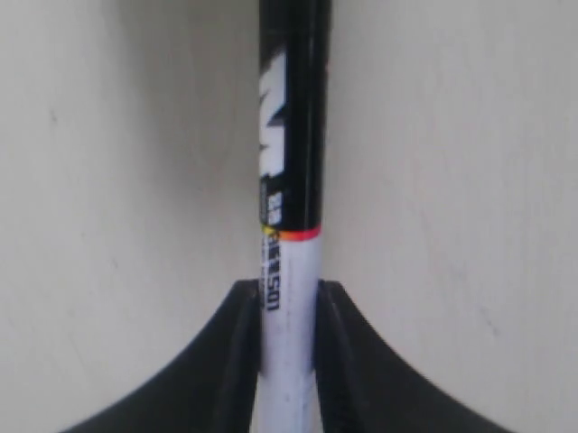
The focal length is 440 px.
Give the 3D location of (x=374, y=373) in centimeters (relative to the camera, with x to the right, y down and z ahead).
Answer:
(1.4, 2.9, 7.3)

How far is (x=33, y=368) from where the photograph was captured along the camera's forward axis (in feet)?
0.551

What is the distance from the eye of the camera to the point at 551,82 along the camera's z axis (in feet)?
0.397

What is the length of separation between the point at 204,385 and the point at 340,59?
8.7 cm

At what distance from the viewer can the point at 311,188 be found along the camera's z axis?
92 millimetres

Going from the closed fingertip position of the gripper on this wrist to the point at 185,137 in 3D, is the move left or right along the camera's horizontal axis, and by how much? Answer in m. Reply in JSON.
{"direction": "left", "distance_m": 0.031}

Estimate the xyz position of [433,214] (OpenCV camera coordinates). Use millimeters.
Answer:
(45, 6, 139)

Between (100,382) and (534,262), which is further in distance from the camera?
(100,382)

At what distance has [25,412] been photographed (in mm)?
178

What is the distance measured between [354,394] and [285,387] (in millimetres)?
39

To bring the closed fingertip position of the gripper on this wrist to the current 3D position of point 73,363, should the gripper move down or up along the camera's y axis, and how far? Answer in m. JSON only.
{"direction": "down", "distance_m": 0.030}

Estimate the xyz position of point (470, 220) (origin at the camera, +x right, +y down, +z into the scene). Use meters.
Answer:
(0.057, 0.008, 0.139)

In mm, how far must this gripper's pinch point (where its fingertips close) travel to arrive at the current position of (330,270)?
32

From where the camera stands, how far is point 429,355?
16.3 cm

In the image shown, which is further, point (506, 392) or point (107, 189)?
point (506, 392)

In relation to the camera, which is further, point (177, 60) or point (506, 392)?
point (506, 392)

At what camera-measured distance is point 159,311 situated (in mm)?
156

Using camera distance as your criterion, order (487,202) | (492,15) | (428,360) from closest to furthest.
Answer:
(492,15) → (487,202) → (428,360)

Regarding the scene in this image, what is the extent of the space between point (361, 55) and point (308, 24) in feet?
0.136

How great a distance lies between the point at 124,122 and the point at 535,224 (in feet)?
0.419

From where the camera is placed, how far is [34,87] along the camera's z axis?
0.406 ft

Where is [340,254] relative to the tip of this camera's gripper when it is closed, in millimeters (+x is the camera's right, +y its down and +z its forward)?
(16, -13, 26)

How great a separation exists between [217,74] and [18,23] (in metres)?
0.052

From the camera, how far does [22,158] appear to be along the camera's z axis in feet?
0.436

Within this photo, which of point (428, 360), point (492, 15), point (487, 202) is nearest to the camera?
point (492, 15)

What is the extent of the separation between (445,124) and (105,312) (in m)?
0.128

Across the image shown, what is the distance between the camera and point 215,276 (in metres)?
0.150
